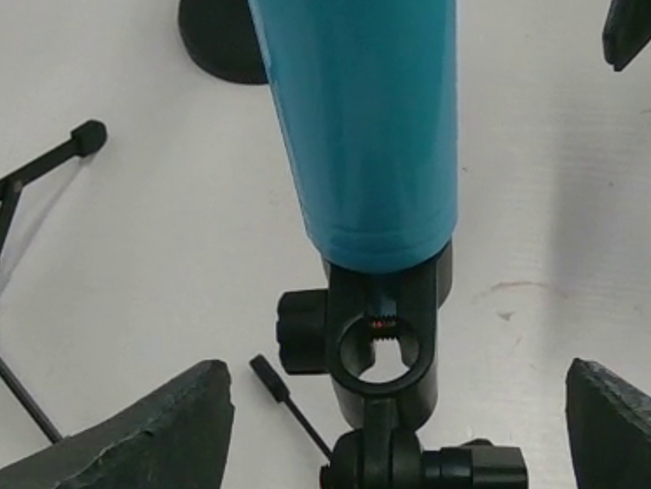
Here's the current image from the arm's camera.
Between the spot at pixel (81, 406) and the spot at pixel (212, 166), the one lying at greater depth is the spot at pixel (212, 166).
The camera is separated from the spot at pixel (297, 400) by 13.4 inches.
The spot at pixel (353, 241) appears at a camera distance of 5.6 inches.
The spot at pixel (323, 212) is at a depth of 5.5 inches.
